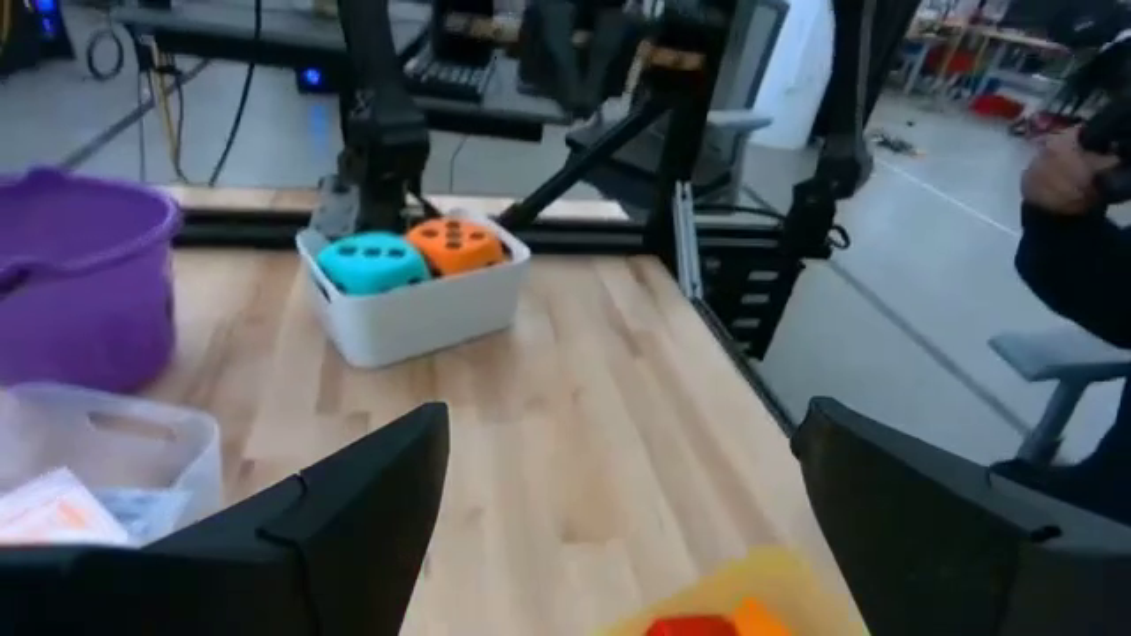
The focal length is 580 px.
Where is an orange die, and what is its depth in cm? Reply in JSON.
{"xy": [456, 244], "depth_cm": 55.9}
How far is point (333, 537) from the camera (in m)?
0.066
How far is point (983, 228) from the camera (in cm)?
364.7
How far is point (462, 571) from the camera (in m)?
0.369
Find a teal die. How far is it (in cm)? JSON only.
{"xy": [375, 262], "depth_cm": 50.7}
